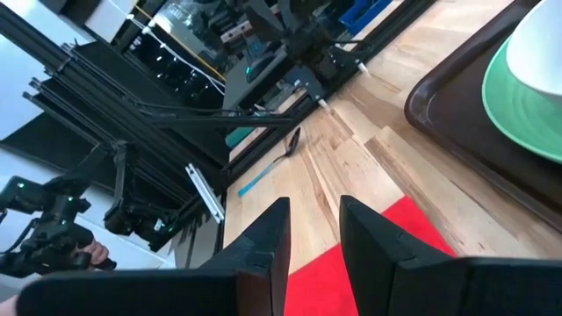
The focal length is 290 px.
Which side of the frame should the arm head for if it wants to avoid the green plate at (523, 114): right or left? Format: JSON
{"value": "left"}
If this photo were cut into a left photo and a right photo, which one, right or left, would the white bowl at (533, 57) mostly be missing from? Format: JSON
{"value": "left"}
